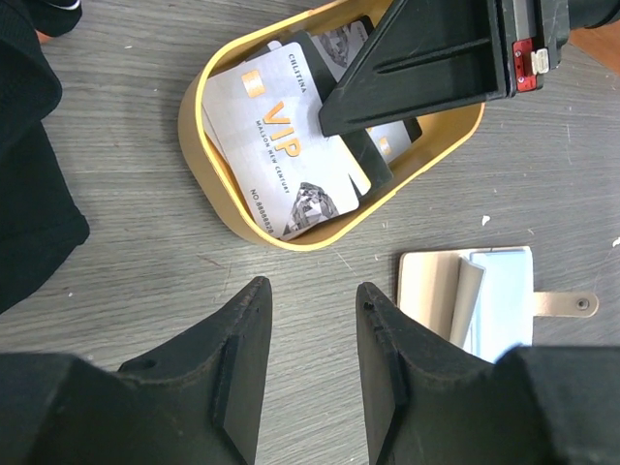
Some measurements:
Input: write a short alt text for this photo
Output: a robot's wrist view of a yellowish tray of cards on a grey wood-look surface.
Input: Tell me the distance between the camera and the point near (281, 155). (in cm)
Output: 19.5 cm
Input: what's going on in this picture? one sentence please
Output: a black gripper reaches into a rounded tan tray holding several cards, while another gripper's jaws show at the bottom and a small board with something pale blue on it lies off to the right.
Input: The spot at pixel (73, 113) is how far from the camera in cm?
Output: 18.7 cm
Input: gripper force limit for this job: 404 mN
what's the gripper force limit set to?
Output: 404 mN
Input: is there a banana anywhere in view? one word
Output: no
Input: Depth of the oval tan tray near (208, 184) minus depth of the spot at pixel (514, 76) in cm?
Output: 2.5 cm
